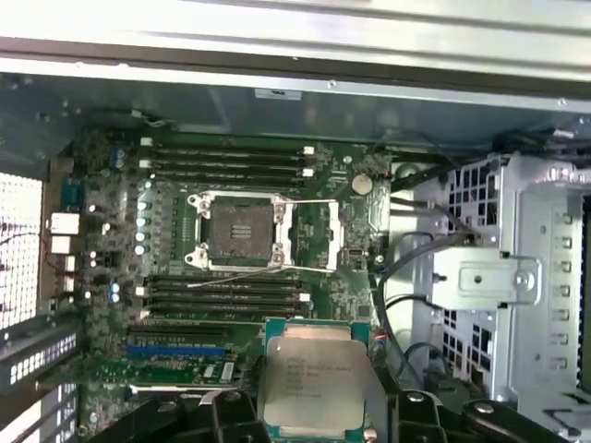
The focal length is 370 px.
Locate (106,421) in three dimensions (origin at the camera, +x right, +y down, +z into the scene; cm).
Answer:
(-17.6, 18.2, 33.8)

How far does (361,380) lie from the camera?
155 mm

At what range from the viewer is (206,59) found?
0.198 m

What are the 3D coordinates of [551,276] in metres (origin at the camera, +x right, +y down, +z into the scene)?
(0.203, 0.039, 0.285)

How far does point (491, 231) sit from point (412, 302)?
11.4cm

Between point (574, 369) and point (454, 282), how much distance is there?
121 millimetres

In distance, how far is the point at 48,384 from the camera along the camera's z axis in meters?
0.278

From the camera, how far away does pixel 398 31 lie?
0.372 meters

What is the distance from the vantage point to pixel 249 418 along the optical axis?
0.095 meters

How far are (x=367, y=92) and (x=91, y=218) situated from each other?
272mm

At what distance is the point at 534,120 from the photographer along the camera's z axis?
26.5cm

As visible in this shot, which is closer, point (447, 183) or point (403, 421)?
point (403, 421)

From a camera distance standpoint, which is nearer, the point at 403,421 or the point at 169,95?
the point at 403,421

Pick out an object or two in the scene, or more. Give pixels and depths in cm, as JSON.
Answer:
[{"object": "square black processor socket", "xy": [238, 232], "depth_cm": 34.7}, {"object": "cpu", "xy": [309, 382], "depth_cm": 15.5}, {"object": "green motherboard", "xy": [351, 278], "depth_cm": 35.7}]

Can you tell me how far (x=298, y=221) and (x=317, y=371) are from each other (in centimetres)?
21.0

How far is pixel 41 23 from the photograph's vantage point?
0.355 metres

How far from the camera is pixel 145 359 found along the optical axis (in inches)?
12.41

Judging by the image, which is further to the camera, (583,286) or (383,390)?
(583,286)
